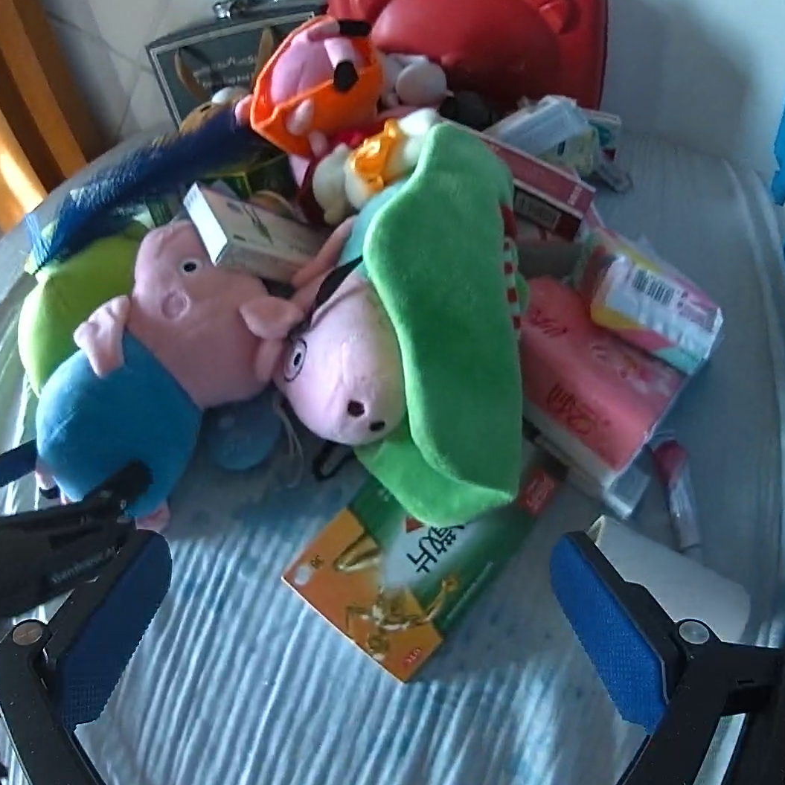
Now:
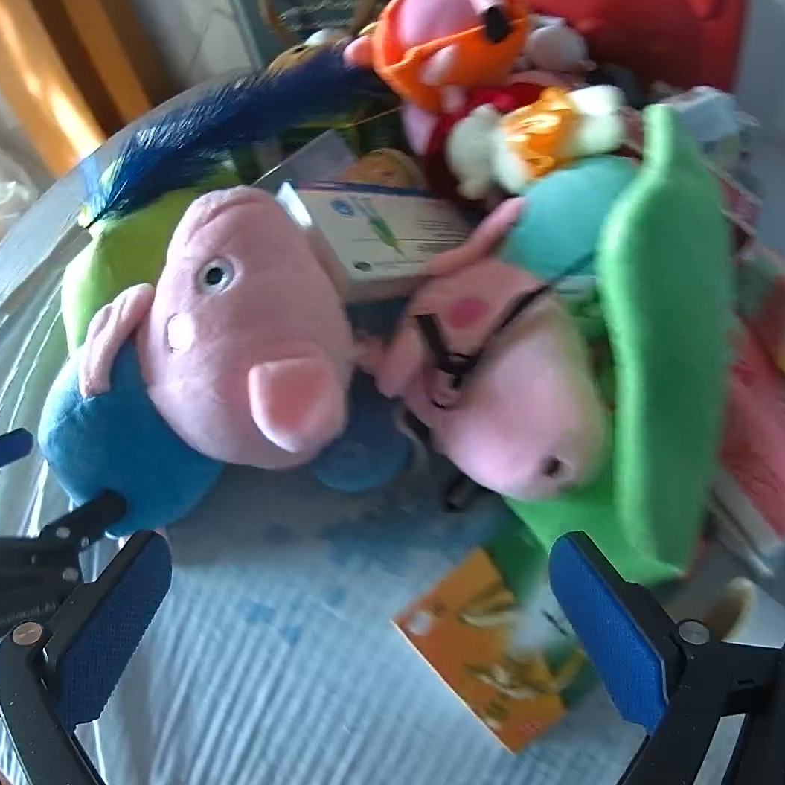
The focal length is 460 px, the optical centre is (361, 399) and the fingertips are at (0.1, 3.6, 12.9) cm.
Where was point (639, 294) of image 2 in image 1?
[397, 271]
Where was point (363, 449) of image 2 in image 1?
[246, 433]
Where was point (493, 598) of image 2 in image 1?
[361, 547]
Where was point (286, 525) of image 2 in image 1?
[207, 510]
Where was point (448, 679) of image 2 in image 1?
[333, 621]
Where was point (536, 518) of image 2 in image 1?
[382, 471]
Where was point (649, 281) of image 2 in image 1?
[407, 260]
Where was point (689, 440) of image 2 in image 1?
[475, 384]
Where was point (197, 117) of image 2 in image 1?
[118, 176]
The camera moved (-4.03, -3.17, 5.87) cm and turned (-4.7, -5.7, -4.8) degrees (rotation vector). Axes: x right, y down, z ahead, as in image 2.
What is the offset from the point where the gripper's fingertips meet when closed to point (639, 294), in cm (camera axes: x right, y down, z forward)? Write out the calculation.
In image 1: (397, 271)
Lens distortion: too large to triangulate
Depth by eye ≈ 11.7 cm
Right of the camera ≈ 8.3 cm
Down from the camera ≈ -3.2 cm
From the fingertips = (right, down, depth) - fingertips = (8.3, -3.2, 11.7) - (0.1, 3.6, 12.9) = (8.2, -6.8, -1.2) cm
Between the fingers? no
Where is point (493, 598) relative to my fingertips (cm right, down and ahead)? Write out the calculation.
In image 1: (361, 547)
Lens distortion: too large to triangulate
Depth by eye ≈ 17.5 cm
Right of the camera ≈ 5.6 cm
Down from the camera ≈ 8.4 cm
From the fingertips = (right, down, depth) - fingertips = (5.6, 8.4, 17.5) - (0.1, 3.6, 12.9) = (5.5, 4.8, 4.6) cm
Between the fingers? no
